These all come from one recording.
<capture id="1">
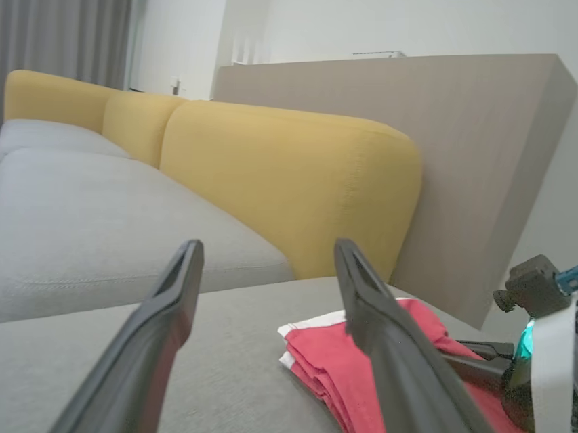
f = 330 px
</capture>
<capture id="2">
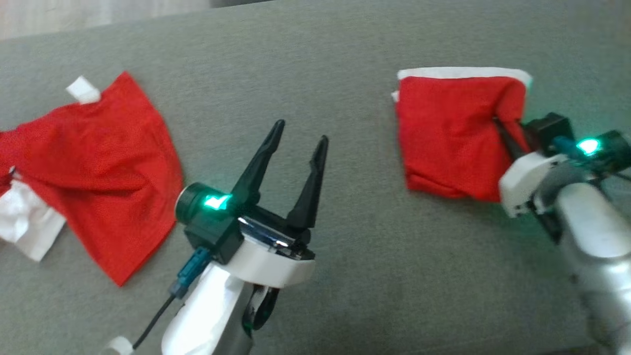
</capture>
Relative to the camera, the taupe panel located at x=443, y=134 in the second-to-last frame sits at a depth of 0.895m.
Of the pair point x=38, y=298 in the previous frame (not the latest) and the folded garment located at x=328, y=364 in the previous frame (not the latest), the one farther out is point x=38, y=298 in the previous frame (not the latest).
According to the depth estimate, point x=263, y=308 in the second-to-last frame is 0.428m from the camera.
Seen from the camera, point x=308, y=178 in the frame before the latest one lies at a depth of 0.800m.
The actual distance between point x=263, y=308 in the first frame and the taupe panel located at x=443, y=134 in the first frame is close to 0.722m.
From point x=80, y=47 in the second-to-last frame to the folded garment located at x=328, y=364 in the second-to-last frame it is 3.565m.
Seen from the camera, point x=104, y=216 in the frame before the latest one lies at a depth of 0.633m.
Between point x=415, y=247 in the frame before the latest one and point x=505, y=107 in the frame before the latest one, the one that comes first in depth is point x=505, y=107 in the frame before the latest one.
